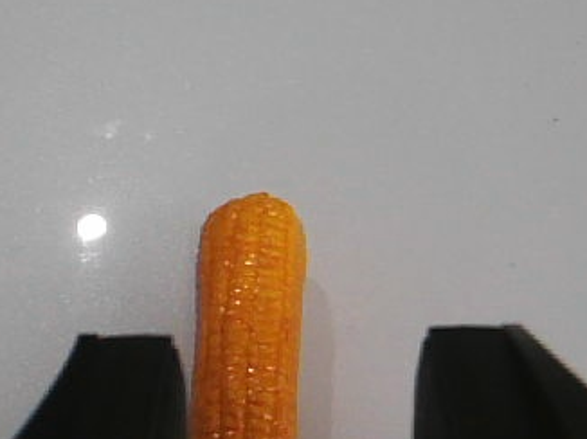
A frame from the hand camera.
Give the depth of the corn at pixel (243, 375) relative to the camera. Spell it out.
Three hundred twenty-five millimetres
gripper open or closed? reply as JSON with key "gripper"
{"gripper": "open"}
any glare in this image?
Yes, there's a small bright light reflection on the surface at the left.
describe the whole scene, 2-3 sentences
An orange-yellow ear of corn lies on a smooth, pale gray surface, with its lower end cut off by the bottom of the frame. Two dark gripper fingers show at the bottom, one on each side of the corn. The rest of the surface is mostly bare.
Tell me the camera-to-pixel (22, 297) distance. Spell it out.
Three hundred eighty-four millimetres
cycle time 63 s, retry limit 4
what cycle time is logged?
63 s
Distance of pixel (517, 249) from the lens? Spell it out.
Three hundred ninety-six millimetres
